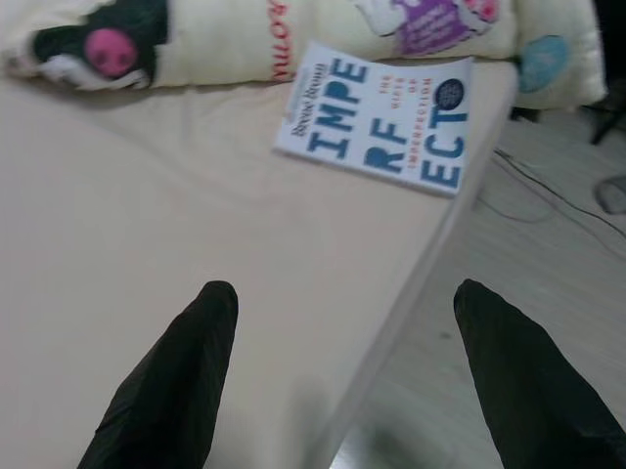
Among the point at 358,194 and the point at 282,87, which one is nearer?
the point at 358,194

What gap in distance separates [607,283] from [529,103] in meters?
0.524

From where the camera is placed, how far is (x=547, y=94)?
611 mm

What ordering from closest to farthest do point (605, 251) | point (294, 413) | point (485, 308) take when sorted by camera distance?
point (485, 308) < point (294, 413) < point (605, 251)

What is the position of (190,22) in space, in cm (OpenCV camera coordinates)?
(-12.6, -21.2, 39.5)

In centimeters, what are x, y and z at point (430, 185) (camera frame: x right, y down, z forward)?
(11.6, -4.9, 39.7)

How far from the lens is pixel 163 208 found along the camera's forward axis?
1.214 feet

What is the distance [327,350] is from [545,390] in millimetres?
267

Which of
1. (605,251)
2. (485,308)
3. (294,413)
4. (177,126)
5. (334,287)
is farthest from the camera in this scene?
(605,251)

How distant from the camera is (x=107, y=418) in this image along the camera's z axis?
6.4 cm

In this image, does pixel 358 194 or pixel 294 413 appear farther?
pixel 358 194

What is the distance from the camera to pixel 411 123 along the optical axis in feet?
1.390

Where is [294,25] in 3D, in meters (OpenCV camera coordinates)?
(-0.023, -0.230, 0.435)

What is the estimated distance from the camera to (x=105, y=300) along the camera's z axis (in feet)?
1.049

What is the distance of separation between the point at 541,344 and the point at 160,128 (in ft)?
1.380

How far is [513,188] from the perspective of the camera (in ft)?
3.321

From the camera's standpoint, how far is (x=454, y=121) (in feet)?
1.366

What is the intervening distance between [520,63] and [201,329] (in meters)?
0.663

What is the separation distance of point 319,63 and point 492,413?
429 mm

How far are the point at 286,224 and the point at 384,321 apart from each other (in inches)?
5.03

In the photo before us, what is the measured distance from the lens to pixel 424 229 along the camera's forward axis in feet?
1.275

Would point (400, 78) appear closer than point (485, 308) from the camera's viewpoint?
No

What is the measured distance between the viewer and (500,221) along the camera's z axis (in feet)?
3.117
